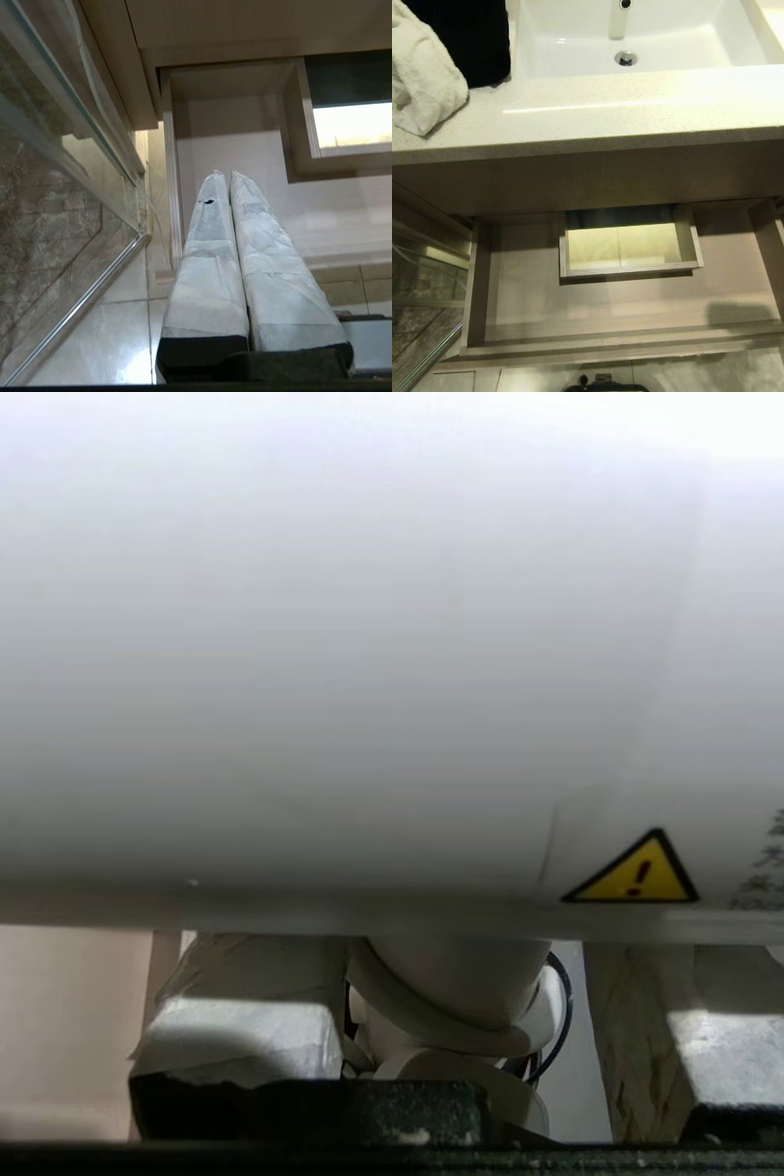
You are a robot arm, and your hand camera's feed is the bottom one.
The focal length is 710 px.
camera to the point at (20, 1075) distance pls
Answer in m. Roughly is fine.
0.75 m.
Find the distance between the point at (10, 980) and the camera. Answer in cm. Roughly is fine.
78 cm from the camera.
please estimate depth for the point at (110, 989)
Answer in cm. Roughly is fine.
That's 83 cm.
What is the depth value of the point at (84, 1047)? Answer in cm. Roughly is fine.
Roughly 79 cm from the viewpoint.
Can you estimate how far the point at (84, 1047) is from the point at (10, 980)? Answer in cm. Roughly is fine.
It's about 11 cm.
